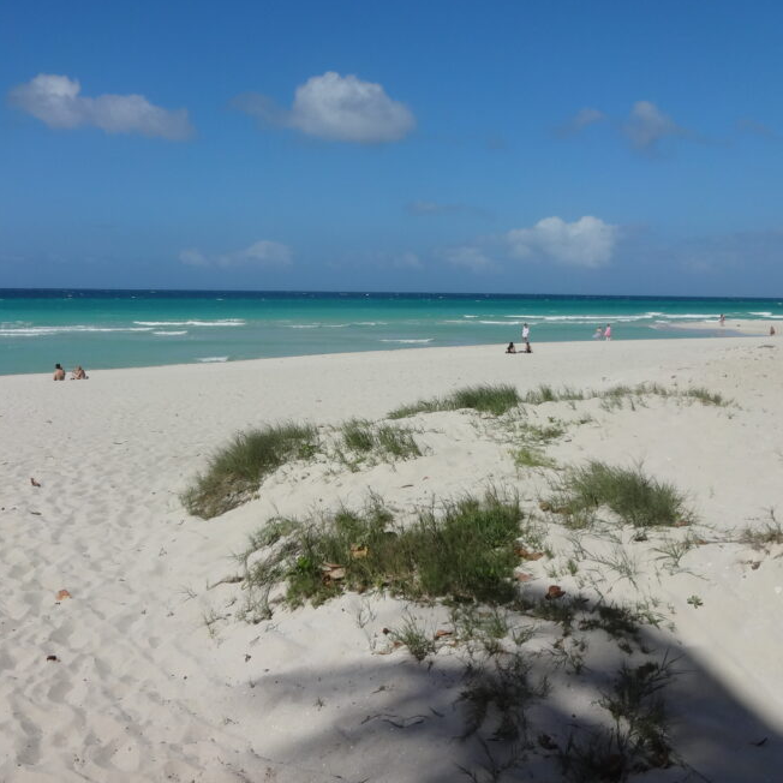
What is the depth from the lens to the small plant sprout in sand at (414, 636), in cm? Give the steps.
Edge pixels: (390, 626), (431, 656)
Physical size parallel to the image plane ≈ 28.2 cm
Size in pixels = √((431 - 390)² + (656 - 626)²) = 51 px
Focal length ≈ 730 px
Distance = focal length · physical size / size in pixels = 730 · 28.2 / 51 = 403.6 cm
